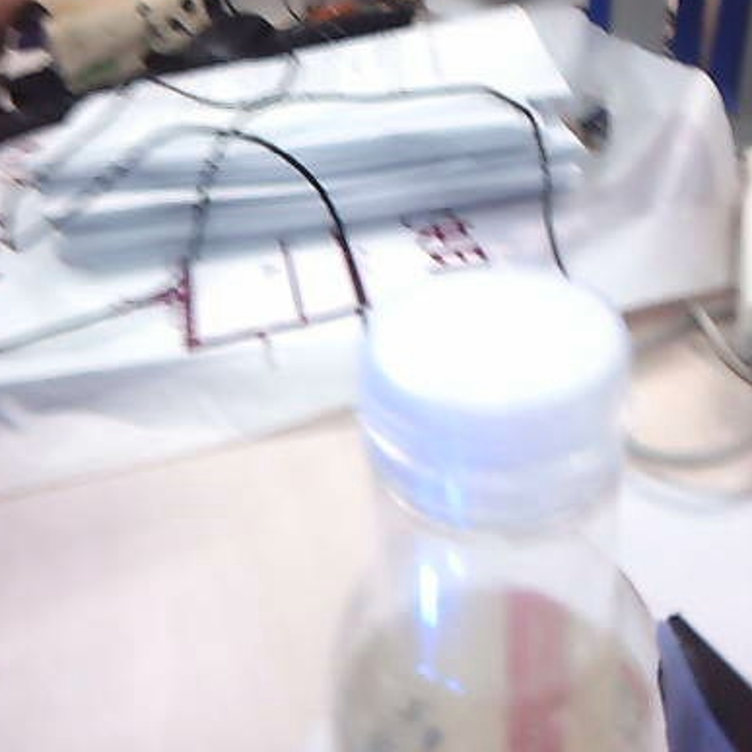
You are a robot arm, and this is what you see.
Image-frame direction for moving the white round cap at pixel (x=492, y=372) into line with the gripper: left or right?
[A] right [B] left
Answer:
B
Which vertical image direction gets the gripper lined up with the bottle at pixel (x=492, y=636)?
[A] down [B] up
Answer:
A
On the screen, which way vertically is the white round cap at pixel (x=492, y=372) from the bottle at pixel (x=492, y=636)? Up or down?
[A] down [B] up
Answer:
B
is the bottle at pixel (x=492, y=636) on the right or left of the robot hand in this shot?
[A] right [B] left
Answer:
A
